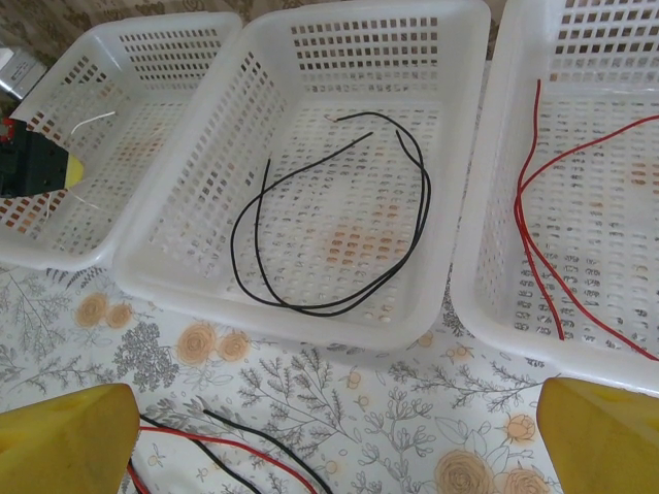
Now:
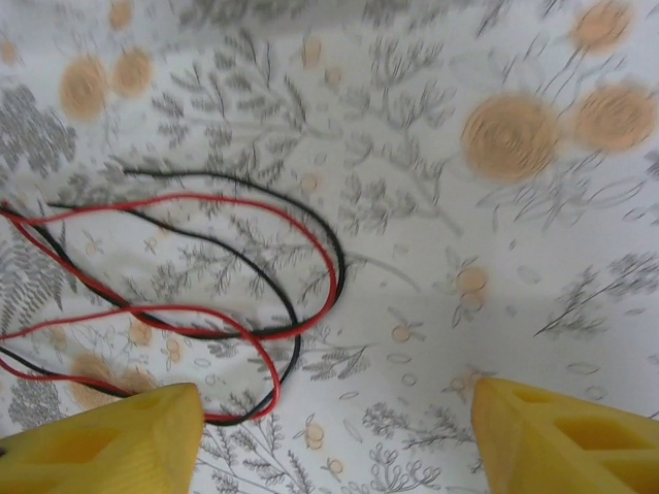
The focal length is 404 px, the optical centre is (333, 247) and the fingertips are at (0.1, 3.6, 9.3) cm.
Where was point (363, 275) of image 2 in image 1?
out of view
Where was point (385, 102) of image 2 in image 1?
[392, 429]
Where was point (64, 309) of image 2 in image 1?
out of view
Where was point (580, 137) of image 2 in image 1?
out of view
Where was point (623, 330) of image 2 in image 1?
out of view
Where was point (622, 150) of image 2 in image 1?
out of view
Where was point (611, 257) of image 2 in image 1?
out of view
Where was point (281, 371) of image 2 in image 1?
out of view
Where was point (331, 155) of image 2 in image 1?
[351, 452]
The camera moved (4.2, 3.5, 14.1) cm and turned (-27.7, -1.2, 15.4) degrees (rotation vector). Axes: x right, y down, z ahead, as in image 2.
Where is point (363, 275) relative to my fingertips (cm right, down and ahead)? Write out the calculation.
Match in image 1: out of view, so can't triangulate
Depth by eye ≈ 20.2 cm
Right of the camera = (x − centre x) × depth / focal length = (363 − 333) × 20.2 / 404 = 1.5 cm
Down from the camera = (y − centre y) × depth / focal length = (275 − 247) × 20.2 / 404 = 1.4 cm
Offset = (right, down, depth) − fingertips = (1.5, 1.4, 20.2) − (0.1, 3.6, 9.3) = (1.4, -2.2, 10.9) cm
Between the fingers? no
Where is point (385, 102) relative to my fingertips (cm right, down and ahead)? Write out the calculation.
Match in image 1: (392, 429)
Lens distortion: small
Without the rotation = (392, 429) rotated by (27.7, 1.2, -15.4) degrees = (413, 204)
Parallax in y = 204 − 102 = 102 px
Pixels from centre = 204 − 247 = -43 px
Depth = (focal length × move down − pixels from centre × move ahead) / parallax = (404 × 3.5 − (-43) × 14.1) / 102 = (1414 − (-606.3)) / 102 = 2020.3 / 102 = 19.8 cm
Right of the camera = (x − centre x) × depth / focal length = (385 − 333) × 19.8 / 404 = 2.5 cm
Down from the camera = (y − centre y) × depth / focal length = (102 − 247) × 19.8 / 404 = -7.1 cm
Offset = (right, down, depth) − fingertips = (2.5, -7.1, 19.8) − (0.1, 3.6, 9.3) = (2.4, -10.7, 10.5) cm
Between the fingers? no
